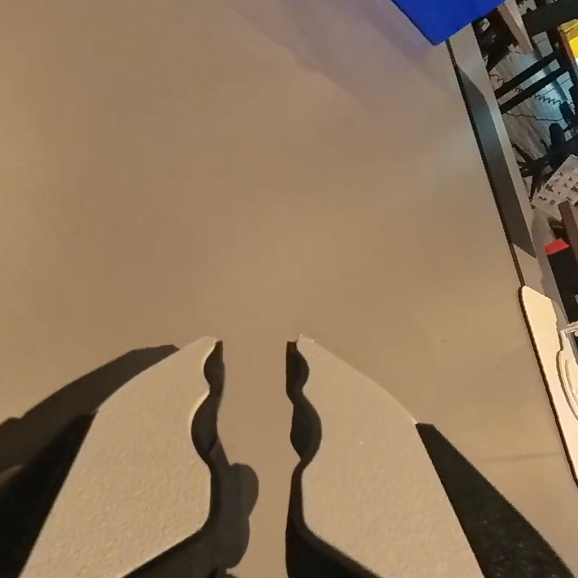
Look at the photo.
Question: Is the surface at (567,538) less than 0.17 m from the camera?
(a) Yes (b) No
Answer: b

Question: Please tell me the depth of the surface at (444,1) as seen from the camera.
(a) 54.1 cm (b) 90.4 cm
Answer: a

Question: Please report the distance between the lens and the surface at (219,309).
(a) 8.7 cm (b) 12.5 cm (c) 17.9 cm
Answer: c

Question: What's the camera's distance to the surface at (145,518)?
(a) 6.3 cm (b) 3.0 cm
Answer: a

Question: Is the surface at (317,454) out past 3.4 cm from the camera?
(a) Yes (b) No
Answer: a

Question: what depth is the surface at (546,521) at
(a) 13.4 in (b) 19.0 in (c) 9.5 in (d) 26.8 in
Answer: a

